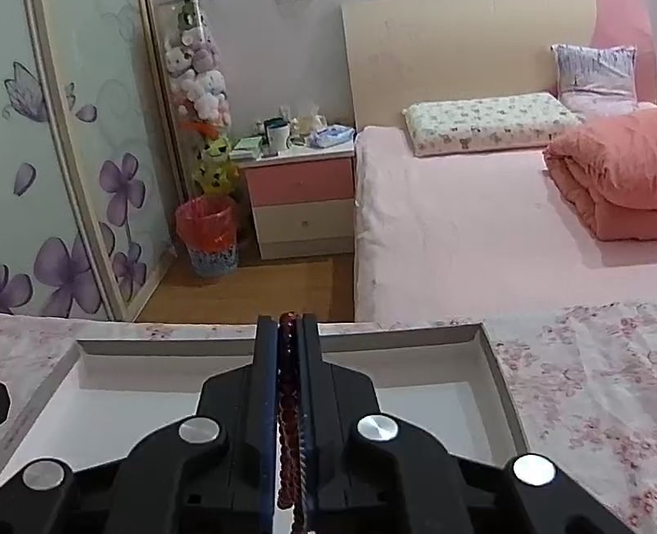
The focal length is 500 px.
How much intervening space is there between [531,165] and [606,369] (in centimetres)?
136.4

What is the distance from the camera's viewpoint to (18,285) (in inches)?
48.26

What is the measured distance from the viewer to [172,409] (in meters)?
0.353

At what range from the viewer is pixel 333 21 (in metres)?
1.997

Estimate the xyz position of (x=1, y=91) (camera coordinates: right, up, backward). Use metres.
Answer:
(-0.916, 0.470, -1.130)

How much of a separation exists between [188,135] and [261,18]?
62.5cm

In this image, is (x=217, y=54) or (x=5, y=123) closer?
(x=5, y=123)

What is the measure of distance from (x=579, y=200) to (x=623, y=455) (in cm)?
112.6

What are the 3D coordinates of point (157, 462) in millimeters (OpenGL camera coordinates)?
(-26, -32, -72)

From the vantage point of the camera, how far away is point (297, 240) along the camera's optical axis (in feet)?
6.901

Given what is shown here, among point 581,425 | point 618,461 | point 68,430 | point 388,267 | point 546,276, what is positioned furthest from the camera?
point 388,267

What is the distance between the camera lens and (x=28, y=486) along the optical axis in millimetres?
63

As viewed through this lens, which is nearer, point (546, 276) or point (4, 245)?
point (546, 276)

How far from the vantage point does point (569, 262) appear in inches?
40.84

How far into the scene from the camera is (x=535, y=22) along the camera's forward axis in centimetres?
187.2

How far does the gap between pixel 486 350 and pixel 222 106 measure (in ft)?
6.415

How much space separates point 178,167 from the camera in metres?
2.312

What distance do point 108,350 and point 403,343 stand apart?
234 mm

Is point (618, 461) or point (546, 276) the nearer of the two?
point (618, 461)

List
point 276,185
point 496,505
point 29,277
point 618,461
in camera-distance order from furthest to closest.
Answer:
point 276,185
point 29,277
point 618,461
point 496,505

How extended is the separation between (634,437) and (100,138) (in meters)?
1.815

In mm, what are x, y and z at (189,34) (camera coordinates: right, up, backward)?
(-570, 955, -1866)

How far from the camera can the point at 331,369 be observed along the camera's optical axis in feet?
0.332
